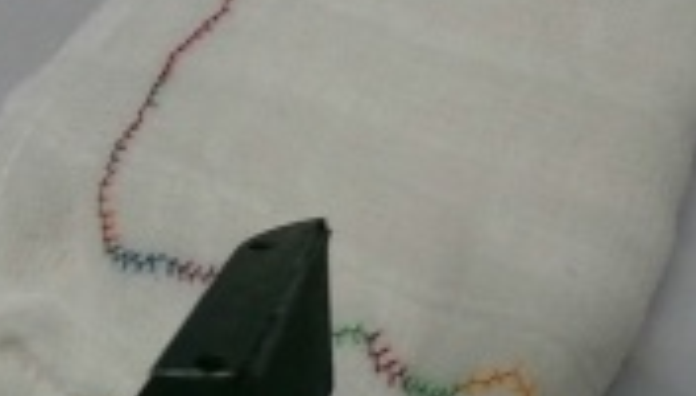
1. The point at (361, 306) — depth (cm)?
about 13.8 centimetres
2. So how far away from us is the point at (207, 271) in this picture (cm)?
about 15.3 centimetres
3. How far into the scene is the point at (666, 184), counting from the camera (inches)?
about 5.4 inches
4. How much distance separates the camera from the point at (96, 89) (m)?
about 0.185 metres
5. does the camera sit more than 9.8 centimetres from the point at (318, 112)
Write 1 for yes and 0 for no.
1
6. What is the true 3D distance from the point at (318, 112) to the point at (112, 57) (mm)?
about 53 millimetres
